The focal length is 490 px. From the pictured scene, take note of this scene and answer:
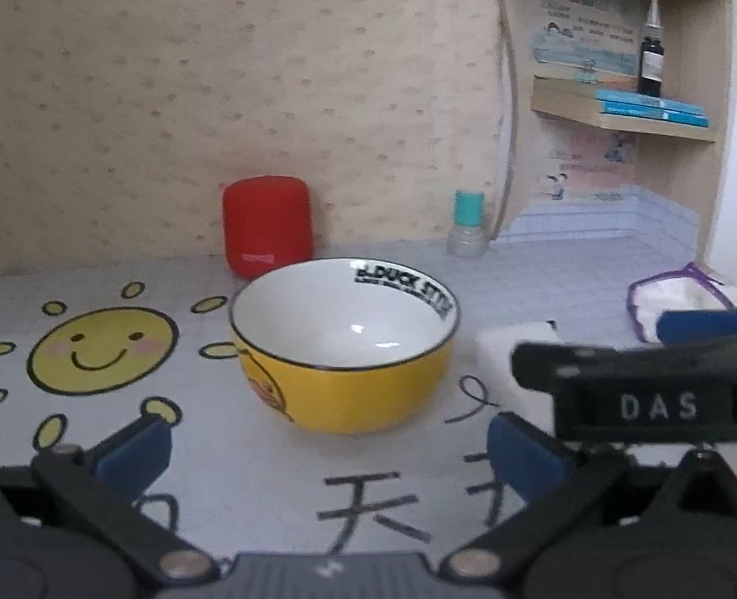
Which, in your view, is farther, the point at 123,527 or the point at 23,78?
the point at 23,78

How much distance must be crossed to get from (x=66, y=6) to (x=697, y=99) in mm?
596

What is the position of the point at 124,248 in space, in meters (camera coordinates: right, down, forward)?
(-0.236, -0.050, 0.444)

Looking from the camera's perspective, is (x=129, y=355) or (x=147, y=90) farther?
(x=147, y=90)

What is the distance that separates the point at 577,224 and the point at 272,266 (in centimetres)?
32.8

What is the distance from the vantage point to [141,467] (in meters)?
0.106

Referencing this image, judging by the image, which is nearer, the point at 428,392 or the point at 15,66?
the point at 428,392

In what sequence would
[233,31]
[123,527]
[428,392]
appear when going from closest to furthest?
1. [123,527]
2. [428,392]
3. [233,31]

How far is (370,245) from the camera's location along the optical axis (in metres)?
0.490

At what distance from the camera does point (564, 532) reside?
67 millimetres

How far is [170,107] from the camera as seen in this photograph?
394 mm

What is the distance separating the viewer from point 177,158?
0.418m

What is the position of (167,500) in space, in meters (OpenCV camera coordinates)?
(-0.094, 0.095, 0.209)

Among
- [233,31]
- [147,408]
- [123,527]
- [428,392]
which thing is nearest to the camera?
[123,527]

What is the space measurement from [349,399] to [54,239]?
0.380 metres

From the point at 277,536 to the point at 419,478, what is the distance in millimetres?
73

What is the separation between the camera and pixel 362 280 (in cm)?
29.8

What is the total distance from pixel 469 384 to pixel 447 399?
20 mm

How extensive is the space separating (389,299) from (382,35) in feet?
0.851

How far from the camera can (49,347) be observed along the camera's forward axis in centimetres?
31.5

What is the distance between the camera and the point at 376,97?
16.86 inches

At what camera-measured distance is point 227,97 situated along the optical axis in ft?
1.318

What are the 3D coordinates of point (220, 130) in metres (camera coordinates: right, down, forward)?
(-0.130, -0.151, 0.414)
